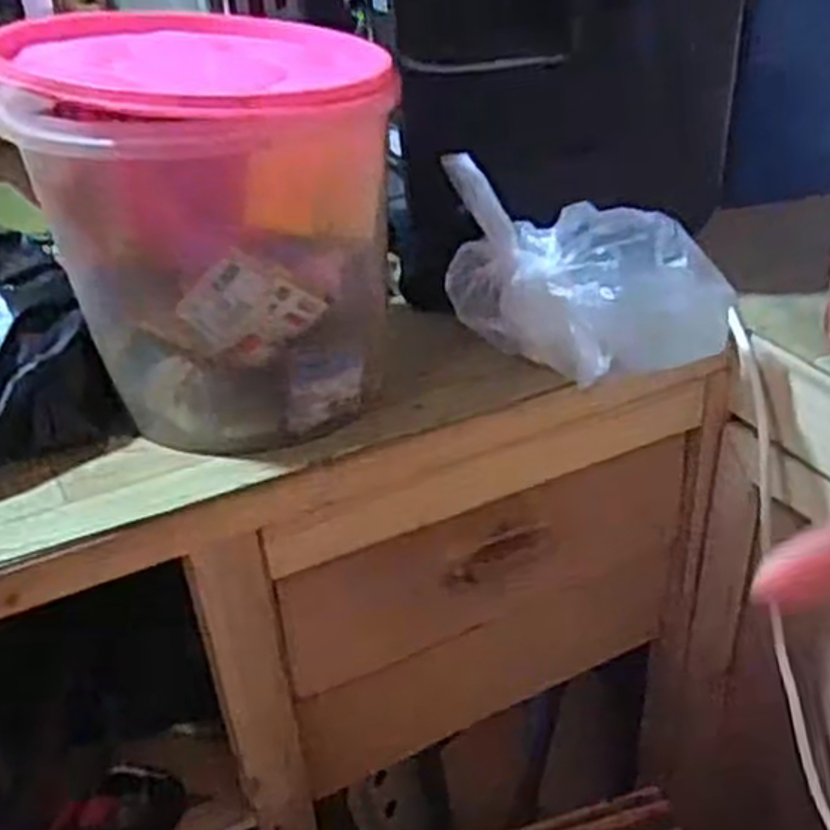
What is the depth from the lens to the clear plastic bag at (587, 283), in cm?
77.7
